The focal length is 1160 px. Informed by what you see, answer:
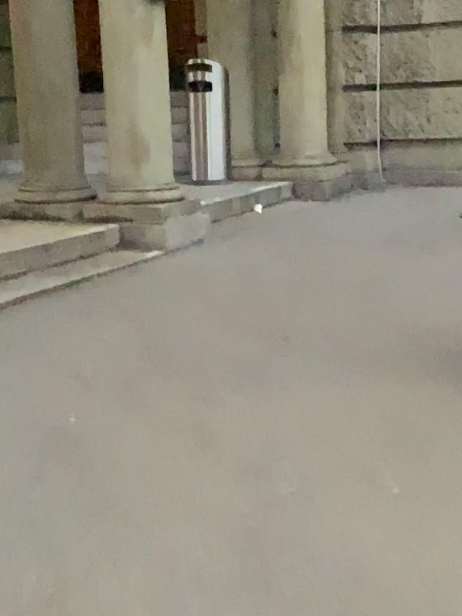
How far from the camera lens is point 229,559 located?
2.84m

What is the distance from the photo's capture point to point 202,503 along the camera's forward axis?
3188 mm

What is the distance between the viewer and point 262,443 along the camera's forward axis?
144 inches

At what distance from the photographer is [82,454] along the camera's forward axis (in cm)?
360
